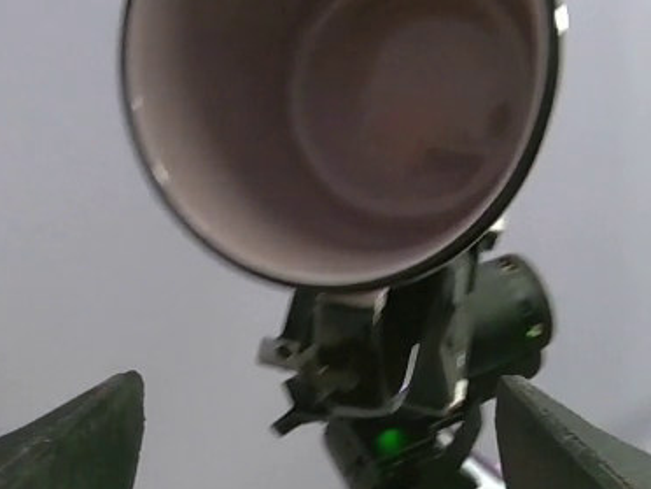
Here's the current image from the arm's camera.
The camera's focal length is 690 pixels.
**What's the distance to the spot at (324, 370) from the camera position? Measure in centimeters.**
That's 22.7 cm.

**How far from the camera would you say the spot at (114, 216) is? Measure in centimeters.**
Its depth is about 72.4 cm.

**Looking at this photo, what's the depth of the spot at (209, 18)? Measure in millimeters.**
About 174 mm.

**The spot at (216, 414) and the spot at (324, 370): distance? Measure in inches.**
Roughly 21.8 in in a straight line.

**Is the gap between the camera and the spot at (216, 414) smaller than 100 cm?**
yes

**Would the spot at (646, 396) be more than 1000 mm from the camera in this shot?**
no

